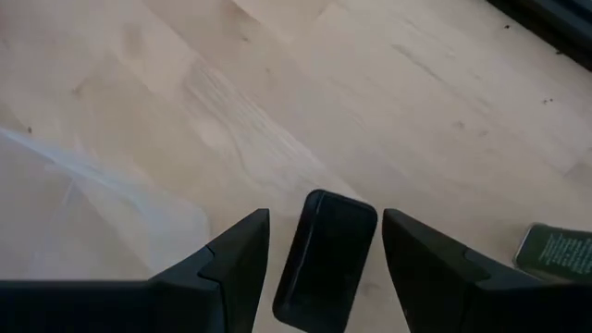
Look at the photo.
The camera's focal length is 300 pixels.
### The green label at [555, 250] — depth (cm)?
Roughly 15.5 centimeters

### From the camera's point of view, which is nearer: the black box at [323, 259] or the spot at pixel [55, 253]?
The black box at [323, 259]

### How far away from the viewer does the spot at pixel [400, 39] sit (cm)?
Roughly 21.1 centimeters

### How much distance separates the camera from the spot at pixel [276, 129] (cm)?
Roughly 21.6 centimeters

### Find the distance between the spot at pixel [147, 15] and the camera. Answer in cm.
Roughly 24.2 centimeters

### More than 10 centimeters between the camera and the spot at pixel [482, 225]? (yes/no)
Yes

